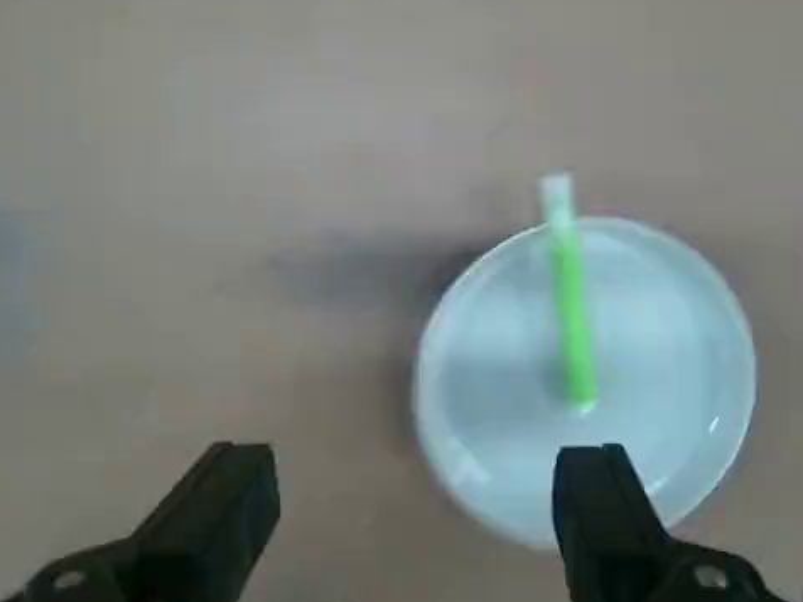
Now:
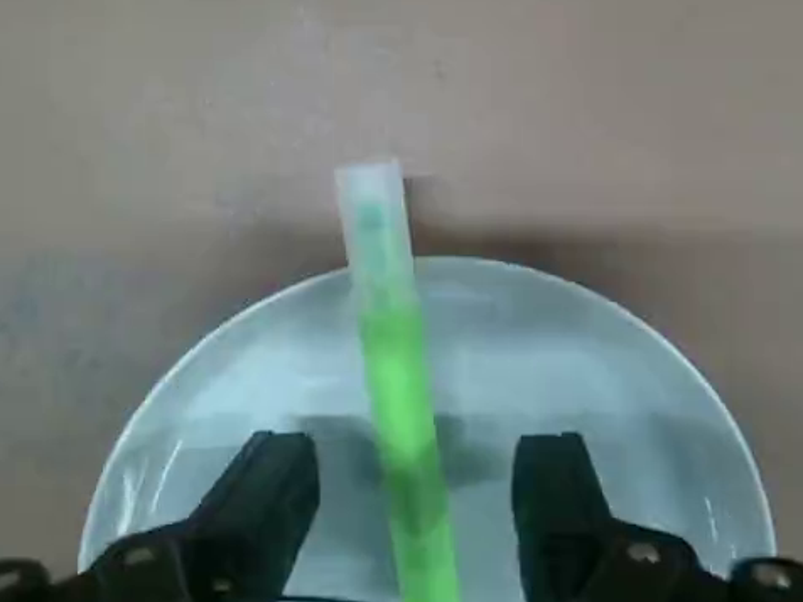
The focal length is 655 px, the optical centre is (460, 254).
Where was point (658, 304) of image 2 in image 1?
[692, 239]
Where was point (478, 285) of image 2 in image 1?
[602, 232]
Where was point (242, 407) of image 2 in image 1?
[488, 296]
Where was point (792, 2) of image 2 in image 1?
[757, 80]
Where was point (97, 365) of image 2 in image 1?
[410, 280]
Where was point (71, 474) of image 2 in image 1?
[398, 335]
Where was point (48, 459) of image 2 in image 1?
[386, 328]
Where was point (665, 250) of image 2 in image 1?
[694, 211]
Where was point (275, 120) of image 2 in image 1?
[496, 153]
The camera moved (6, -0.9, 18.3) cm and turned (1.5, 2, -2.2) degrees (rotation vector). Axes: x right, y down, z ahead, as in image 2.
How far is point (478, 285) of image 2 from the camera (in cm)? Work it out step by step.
In image 1: (602, 232)
Lens distortion: small
Corrected for the turn = (602, 232) rotated by (-1.5, -2, 2.2) degrees = (579, 254)
Shift in x = 579 - 478 = 101 px
Pixels from centre = 579 - 460 = 119 px
Depth = (focal length * move right - pixels from centre * move ahead) / shift = (655 * 6 - 119 * 18.3) / 101 = (3930 - 2177.7) / 101 = 1752.3 / 101 = 17.3 cm
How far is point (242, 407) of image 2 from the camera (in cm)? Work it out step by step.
In image 1: (488, 296)
Lens distortion: small
Corrected for the turn = (488, 296) rotated by (-1.5, -2, 2.2) degrees = (463, 314)
Shift in x = 463 - 242 = 221 px
Pixels from centre = 463 - 460 = 3 px
Depth = (focal length * move right - pixels from centre * move ahead) / shift = (655 * 6 - 3 * 18.3) / 221 = (3930 - 54.9) / 221 = 3875.1 / 221 = 17.5 cm
